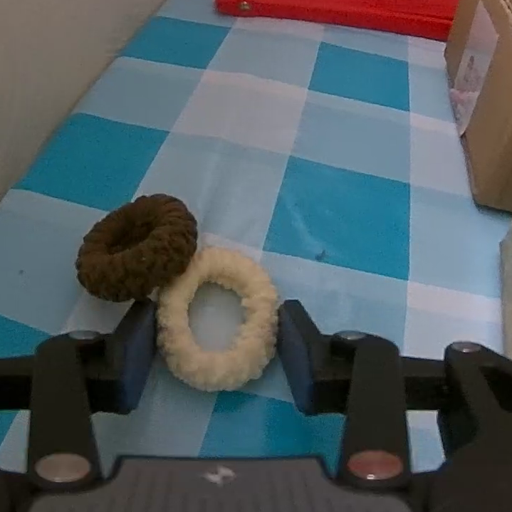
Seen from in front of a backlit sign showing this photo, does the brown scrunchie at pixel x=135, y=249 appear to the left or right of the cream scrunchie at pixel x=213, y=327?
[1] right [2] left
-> 2
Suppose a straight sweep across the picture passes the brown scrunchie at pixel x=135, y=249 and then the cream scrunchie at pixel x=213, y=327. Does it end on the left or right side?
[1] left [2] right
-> 2
